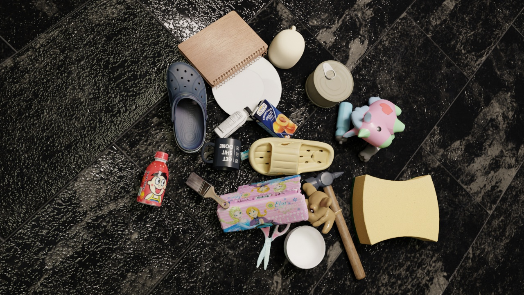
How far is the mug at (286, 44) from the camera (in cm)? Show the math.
Opposite edges: (272, 64), (301, 34)
Actual span across the line of sight ≈ 12.3 cm
Span in the image = sqrt((301 - 272)^2 + (64 - 34)^2) = 42 px
Focal length ≈ 380 px
Distance = focal length * actual span / span in the image = 380 * 12.3 / 42 = 111.3 cm
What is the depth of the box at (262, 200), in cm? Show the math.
Opposite edges: (217, 214), (305, 198)
Actual span across the line of sight ≈ 23.9 cm
Span in the image = sqrt((305 - 217)^2 + (214 - 198)^2) = 89 px
Distance = focal length * actual span / span in the image = 380 * 23.9 / 89 = 102.0 cm
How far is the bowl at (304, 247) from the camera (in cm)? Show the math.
Opposite edges: (304, 225), (304, 269)
Actual span across the line of sight ≈ 12.0 cm
Span in the image = 269 - 225 = 44 px
Distance = focal length * actual span / span in the image = 380 * 12.0 / 44 = 103.6 cm
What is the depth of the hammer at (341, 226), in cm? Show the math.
Opposite edges: (310, 177), (363, 278)
Actual span across the line of sight ≈ 33.1 cm
Span in the image = sqrt((363 - 310)^2 + (278 - 177)^2) = 114 px
Distance = focal length * actual span / span in the image = 380 * 33.1 / 114 = 110.3 cm
